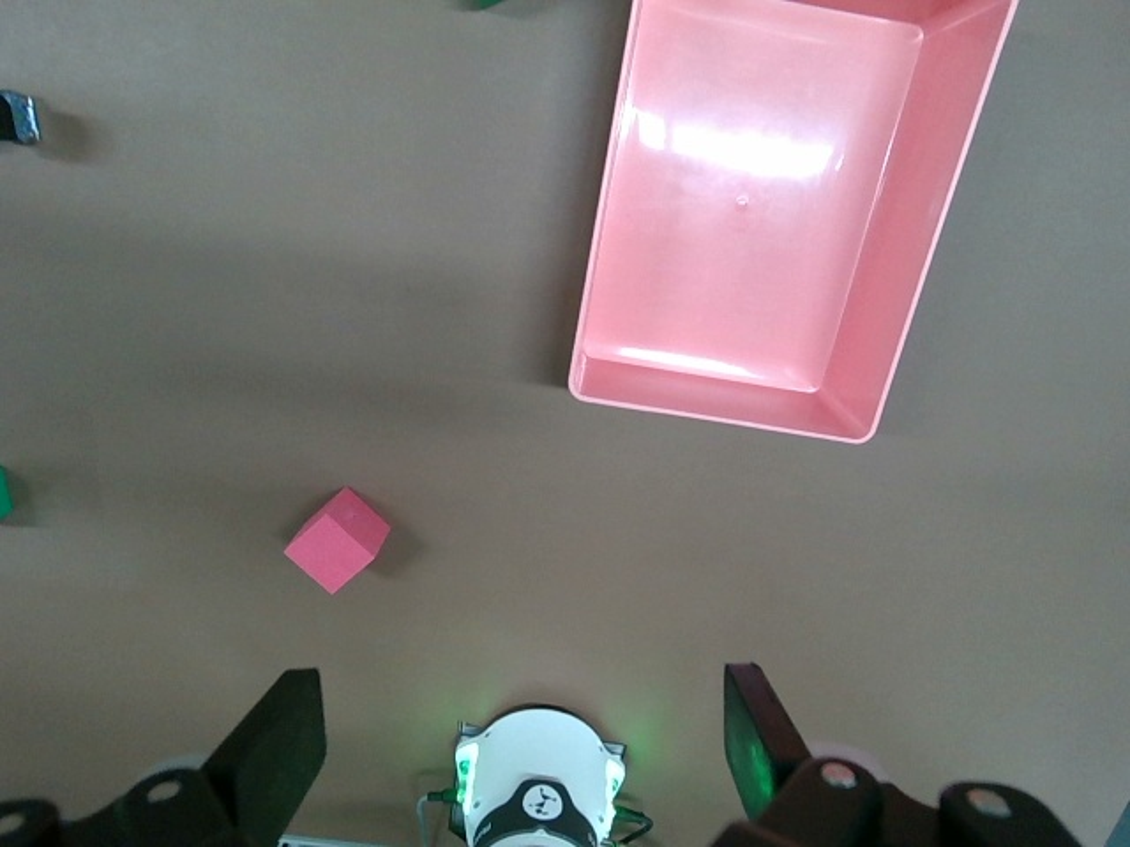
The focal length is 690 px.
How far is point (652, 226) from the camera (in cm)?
57.5
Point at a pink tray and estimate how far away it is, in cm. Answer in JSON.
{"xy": [790, 133], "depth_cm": 54.8}
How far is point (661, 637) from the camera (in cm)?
71.6
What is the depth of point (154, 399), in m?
0.631
